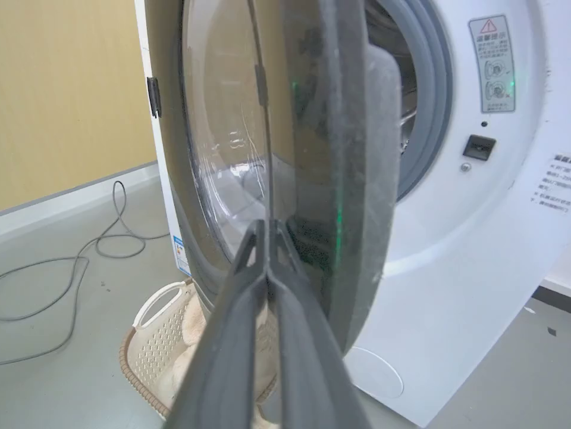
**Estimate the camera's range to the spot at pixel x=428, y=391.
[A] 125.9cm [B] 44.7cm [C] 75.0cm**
B

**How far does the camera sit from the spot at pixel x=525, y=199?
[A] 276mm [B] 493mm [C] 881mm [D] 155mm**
A

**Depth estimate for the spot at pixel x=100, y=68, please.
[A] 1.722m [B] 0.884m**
B

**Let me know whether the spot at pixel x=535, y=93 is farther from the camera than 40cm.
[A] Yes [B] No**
B

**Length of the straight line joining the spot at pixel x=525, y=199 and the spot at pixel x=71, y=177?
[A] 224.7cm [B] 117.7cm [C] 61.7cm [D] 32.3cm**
B

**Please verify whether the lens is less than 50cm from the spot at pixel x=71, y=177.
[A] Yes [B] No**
B

